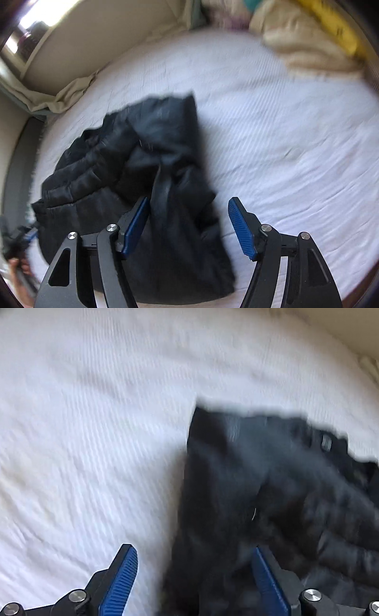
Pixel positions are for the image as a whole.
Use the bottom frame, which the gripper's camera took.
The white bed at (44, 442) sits 23.4cm from the camera.
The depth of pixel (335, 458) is 30.4cm.
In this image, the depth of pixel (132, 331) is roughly 38.7cm.
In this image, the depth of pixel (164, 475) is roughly 25.3cm.
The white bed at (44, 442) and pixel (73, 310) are 35.7cm apart.
